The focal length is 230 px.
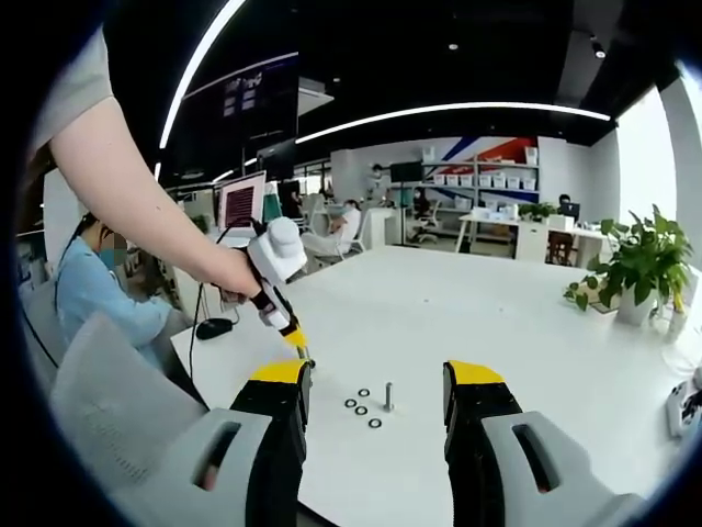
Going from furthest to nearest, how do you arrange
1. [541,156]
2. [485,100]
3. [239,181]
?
[541,156] > [485,100] > [239,181]

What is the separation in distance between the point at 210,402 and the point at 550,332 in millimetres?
713

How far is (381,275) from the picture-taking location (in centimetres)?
87.0

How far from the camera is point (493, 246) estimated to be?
4.19m

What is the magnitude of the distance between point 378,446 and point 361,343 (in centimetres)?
24.5

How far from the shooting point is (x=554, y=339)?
14.90 inches

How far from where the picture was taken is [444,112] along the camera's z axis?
4.21 metres

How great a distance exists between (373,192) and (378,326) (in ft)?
17.28

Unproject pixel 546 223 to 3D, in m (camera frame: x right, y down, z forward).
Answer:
(2.389, -0.524, 2.415)

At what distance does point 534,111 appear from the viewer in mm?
3173

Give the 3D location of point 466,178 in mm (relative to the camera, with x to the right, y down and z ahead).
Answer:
(2314, -1987, 4900)

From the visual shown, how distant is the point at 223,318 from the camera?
1.690 ft

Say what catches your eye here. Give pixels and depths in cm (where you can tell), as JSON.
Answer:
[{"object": "seated person", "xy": [88, 296]}, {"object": "upright stud", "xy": [388, 395], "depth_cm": 28.1}, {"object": "monitor", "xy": [236, 203], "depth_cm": 81.9}, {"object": "loose washers", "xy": [361, 410], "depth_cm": 29.2}]

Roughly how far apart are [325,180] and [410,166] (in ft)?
10.17

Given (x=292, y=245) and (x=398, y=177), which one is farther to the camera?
(x=398, y=177)

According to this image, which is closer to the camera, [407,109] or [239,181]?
[239,181]

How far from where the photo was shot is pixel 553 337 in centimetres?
38.7

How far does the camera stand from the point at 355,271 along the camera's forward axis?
91.4cm
